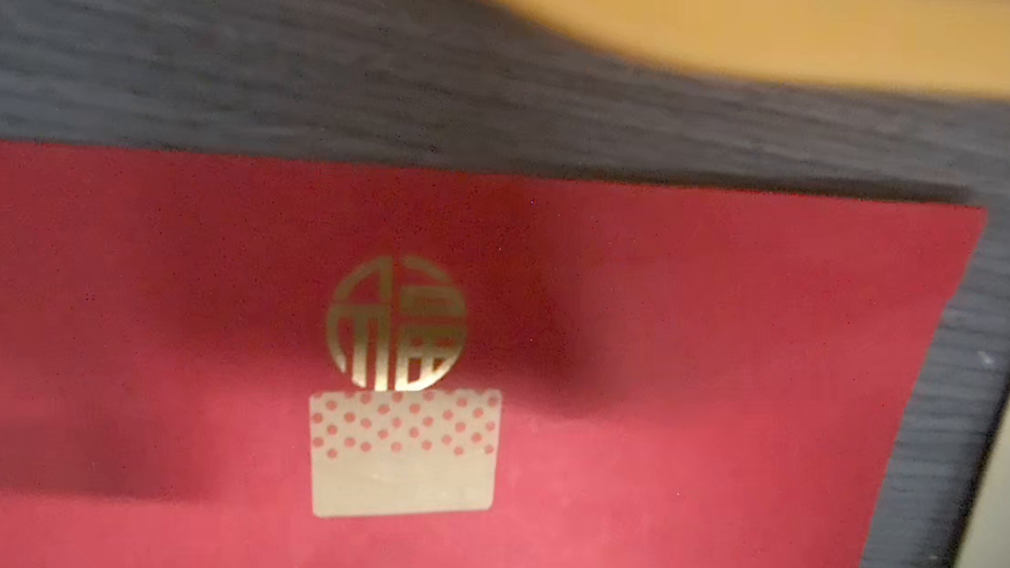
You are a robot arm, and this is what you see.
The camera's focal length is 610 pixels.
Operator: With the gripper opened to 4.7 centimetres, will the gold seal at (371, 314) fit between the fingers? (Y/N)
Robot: Y
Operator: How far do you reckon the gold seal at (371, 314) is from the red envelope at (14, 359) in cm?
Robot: 6.0
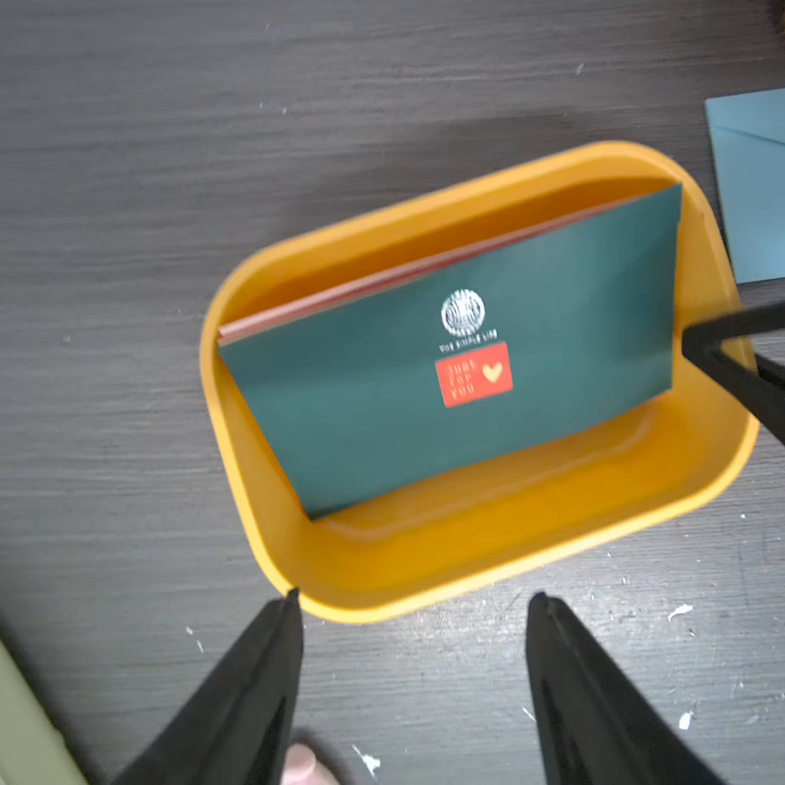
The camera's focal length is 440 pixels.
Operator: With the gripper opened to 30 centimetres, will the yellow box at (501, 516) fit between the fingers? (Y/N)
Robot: Y
